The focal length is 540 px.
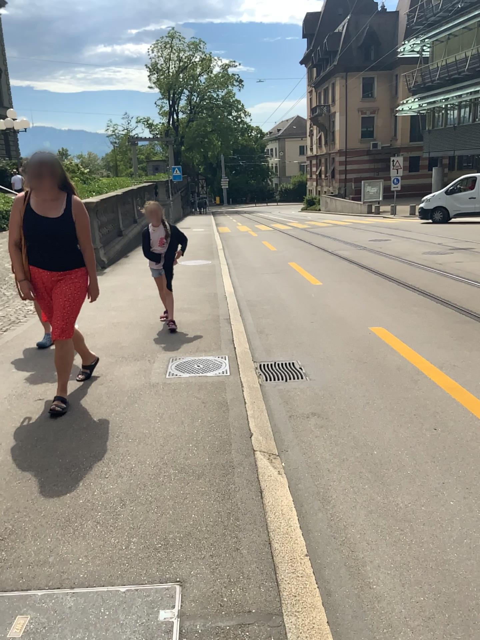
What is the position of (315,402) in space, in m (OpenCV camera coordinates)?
(0.54, 0.64, 3.83)

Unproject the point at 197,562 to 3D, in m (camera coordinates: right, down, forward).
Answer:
(-0.16, 0.97, 2.09)

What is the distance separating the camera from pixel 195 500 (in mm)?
2520

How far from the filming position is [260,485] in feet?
8.64

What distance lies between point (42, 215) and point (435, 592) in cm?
303

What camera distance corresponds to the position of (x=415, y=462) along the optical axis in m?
2.94

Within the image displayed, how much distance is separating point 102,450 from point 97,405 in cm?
70

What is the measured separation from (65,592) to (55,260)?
2.24m

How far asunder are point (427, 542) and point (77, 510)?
61.4 inches

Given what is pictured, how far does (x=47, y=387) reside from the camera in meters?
4.05

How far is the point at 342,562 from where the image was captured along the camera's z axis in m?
2.19

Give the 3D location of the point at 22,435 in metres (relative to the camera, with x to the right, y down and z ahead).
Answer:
(-1.30, 0.73, 3.22)

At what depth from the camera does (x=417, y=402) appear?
372cm

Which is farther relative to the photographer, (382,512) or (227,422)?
(227,422)

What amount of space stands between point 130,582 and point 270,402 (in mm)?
2073

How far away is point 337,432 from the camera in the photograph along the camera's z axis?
11.0 feet

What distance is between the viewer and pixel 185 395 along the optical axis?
150 inches

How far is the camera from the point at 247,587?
1949mm

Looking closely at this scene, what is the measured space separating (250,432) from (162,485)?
0.69 meters
